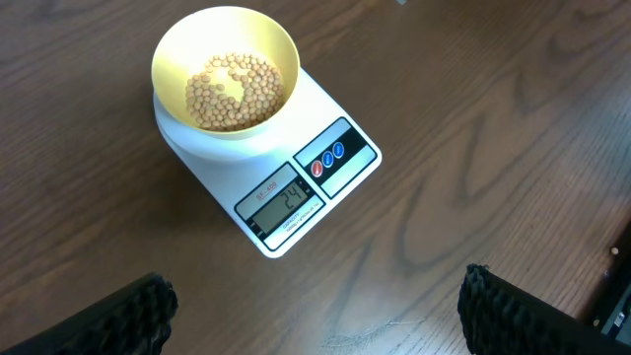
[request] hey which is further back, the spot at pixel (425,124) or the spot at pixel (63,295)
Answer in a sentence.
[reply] The spot at pixel (425,124) is more distant.
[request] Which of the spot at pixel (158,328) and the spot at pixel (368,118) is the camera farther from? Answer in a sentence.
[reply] I'd go with the spot at pixel (368,118).
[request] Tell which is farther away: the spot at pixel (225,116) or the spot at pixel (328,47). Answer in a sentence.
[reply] The spot at pixel (328,47), it's more distant.
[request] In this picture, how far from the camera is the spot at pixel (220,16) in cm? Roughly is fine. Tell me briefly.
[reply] Roughly 28 cm.
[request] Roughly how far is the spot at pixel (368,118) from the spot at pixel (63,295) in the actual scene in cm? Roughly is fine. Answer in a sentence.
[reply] That's roughly 33 cm.
